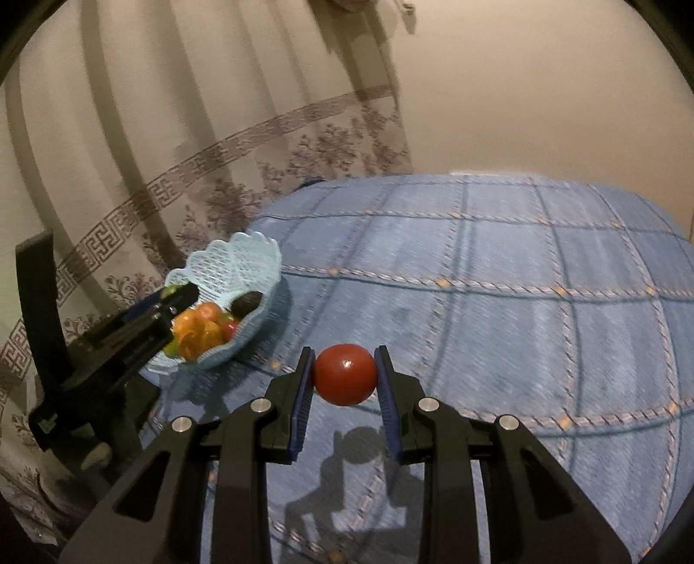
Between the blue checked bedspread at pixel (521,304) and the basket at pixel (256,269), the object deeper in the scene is the basket.
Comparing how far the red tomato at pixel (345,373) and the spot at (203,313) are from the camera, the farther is the spot at (203,313).
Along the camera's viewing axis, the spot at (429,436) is 2.6 inches out.
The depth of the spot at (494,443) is 2.3 inches.
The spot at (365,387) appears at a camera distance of 4.1 inches.
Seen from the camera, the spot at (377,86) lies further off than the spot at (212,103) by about 17.7 inches.
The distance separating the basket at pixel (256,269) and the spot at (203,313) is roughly 3.6 inches.
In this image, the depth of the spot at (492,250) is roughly 10.4 inches.
